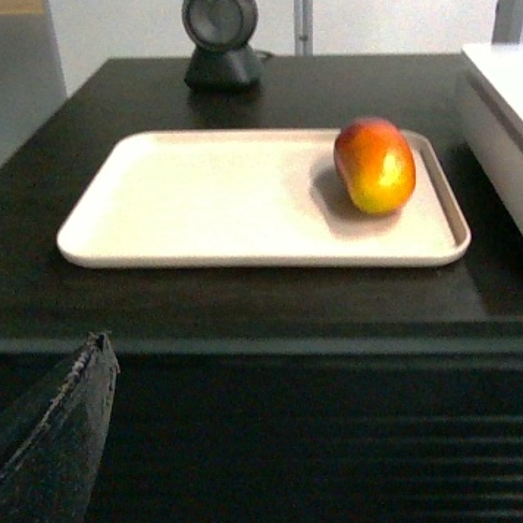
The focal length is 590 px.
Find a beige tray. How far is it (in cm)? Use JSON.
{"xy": [177, 197], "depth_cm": 50.7}
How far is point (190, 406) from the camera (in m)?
0.395
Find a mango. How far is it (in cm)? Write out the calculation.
Location: (373, 156)
Edge pixels: (342, 181), (409, 147)
Size in the image = √((409 - 342)² + (181 - 147)²) = 75 px
Physical size ≈ 5.9 cm
Distance = focal length · physical size / size in the image = 590 · 5.9 / 75 = 46.4 cm
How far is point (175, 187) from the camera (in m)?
0.523
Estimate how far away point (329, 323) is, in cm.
37.2
